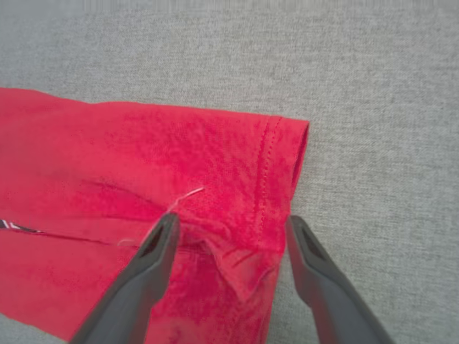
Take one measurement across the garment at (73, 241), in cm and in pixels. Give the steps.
Real size ≈ 14.0 cm
Opposite edges: (62, 338), (89, 103)
Apparent size = sqrt((89 - 62)^2 + (338 - 103)^2) = 237 px
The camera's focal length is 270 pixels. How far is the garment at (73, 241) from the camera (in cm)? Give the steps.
Depth = focal length * real size / apparent size = 270 * 14.0 / 237 = 15.9 cm
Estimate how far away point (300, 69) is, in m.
0.145
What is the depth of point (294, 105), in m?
0.142
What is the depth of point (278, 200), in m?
0.126
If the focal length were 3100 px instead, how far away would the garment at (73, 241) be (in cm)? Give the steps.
Depth = focal length * real size / apparent size = 3100 * 14.0 / 237 = 183.1 cm
